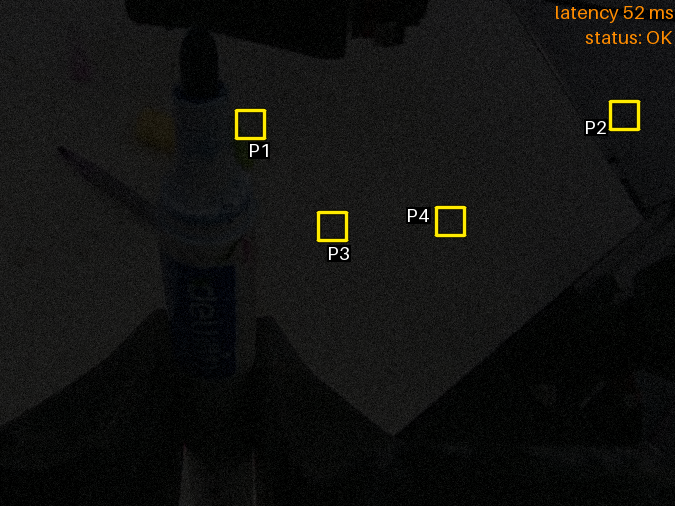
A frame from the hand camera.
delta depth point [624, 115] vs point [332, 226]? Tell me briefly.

0.312m, approximately.

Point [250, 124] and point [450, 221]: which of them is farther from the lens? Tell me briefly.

My answer is point [450, 221].

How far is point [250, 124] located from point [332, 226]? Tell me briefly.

My estimate is 0.102m.

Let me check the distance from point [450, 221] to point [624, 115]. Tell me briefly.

roughly 0.362m

